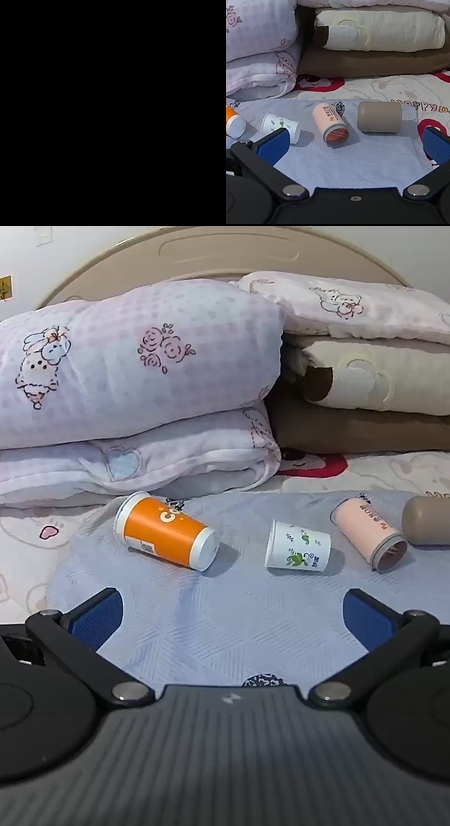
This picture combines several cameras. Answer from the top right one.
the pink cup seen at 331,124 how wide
5.7 cm
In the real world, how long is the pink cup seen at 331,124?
11.4 cm
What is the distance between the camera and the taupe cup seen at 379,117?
48.2 cm
